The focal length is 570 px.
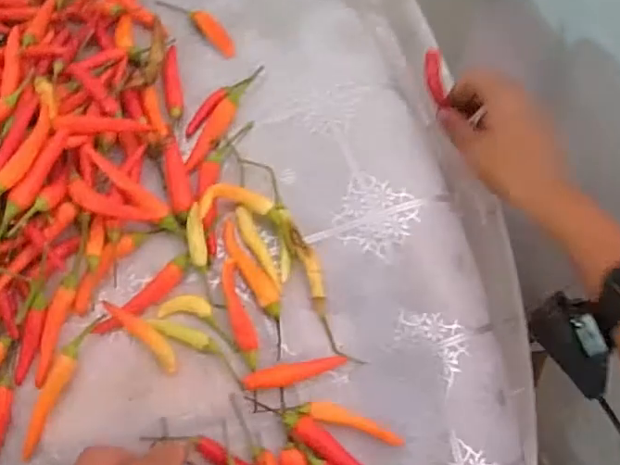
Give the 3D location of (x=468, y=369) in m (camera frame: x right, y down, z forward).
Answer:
(0.099, 0.076, 0.329)

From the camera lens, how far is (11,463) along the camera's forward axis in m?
0.283

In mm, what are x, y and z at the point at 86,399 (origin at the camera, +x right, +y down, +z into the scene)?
(-128, 96, 301)

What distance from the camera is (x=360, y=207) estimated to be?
0.356m

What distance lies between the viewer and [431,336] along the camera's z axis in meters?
0.331

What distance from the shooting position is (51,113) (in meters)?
0.320

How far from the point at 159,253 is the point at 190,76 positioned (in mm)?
131

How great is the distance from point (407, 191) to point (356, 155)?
0.128 ft

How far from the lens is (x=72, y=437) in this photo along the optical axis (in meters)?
0.294

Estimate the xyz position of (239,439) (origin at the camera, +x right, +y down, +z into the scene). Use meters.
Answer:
(-0.036, 0.113, 0.299)

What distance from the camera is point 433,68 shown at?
42.9 centimetres

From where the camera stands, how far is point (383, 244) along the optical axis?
347mm

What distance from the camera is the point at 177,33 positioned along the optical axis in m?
0.393

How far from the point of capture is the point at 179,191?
339 mm
